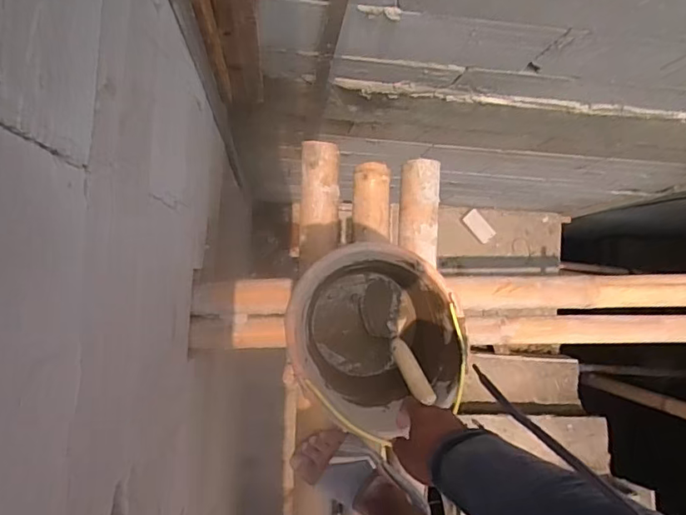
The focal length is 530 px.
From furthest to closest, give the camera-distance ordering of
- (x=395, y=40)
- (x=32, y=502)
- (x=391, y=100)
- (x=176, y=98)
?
(x=391, y=100) → (x=395, y=40) → (x=176, y=98) → (x=32, y=502)

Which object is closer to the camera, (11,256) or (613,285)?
(11,256)

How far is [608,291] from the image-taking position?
125.4cm

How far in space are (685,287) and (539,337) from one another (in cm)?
40.4

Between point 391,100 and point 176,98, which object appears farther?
point 391,100

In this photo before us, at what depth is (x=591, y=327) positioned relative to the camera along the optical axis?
125.3cm

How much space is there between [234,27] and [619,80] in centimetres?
82.7

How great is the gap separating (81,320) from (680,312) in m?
1.341

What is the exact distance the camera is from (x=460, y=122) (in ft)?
4.974

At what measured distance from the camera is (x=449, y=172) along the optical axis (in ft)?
7.478

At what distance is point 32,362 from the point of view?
0.368m

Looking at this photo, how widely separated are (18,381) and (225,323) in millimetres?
833

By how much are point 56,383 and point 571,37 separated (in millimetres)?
1003

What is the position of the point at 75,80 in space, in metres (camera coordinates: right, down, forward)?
(-0.207, -0.137, 0.412)

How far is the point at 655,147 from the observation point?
66.53 inches

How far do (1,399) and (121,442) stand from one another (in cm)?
32.7

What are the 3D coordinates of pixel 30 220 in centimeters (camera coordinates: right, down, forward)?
(-20.3, -2.4, 34.7)

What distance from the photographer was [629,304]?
4.128 feet

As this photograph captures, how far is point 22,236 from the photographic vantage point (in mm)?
334

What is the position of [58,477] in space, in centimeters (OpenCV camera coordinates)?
(-22.8, 17.6, 42.7)

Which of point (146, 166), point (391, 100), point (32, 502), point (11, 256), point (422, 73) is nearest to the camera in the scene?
point (11, 256)

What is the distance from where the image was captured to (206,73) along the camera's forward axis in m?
1.018

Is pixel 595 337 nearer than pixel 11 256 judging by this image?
No
